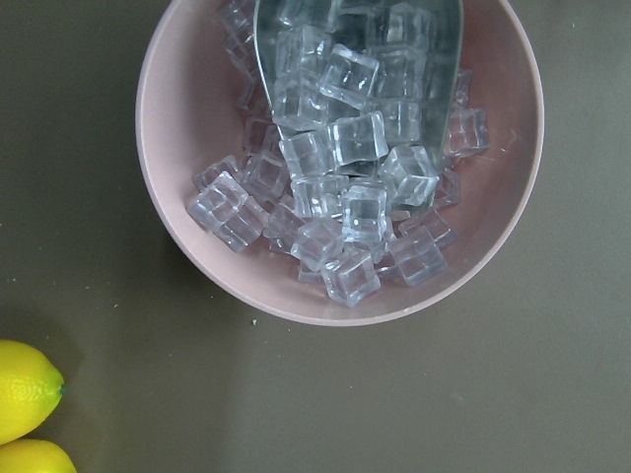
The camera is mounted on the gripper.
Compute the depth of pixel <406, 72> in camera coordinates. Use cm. approximately 23.2 cm
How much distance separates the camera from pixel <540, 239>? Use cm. approximately 32.8 cm
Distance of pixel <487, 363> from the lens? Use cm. approximately 33.3 cm
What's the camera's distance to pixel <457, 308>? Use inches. approximately 13.0 in
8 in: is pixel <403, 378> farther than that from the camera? yep
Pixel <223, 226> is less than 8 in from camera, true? nope
